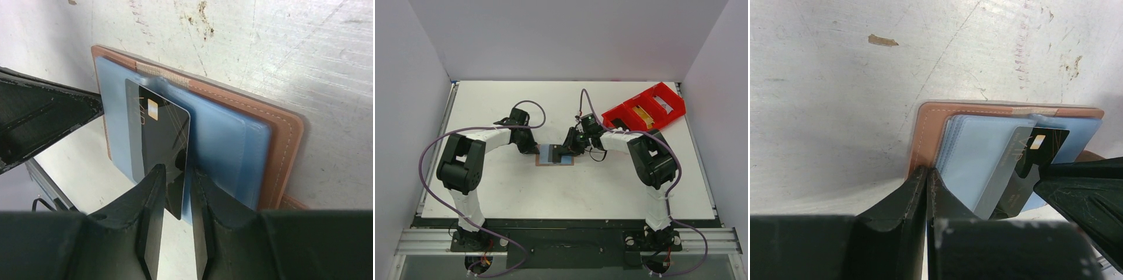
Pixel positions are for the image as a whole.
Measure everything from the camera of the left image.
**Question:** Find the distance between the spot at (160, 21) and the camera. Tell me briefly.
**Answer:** 13.1 cm from the camera.

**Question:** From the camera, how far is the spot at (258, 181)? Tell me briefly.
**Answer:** The depth is 11.8 cm.

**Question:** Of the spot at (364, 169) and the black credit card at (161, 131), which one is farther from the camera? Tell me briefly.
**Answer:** The black credit card at (161, 131) is the more distant one.

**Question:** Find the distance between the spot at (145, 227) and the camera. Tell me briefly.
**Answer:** Looks like 7.5 cm.

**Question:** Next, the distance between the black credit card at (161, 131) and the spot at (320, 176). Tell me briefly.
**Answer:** 8.7 cm or so.

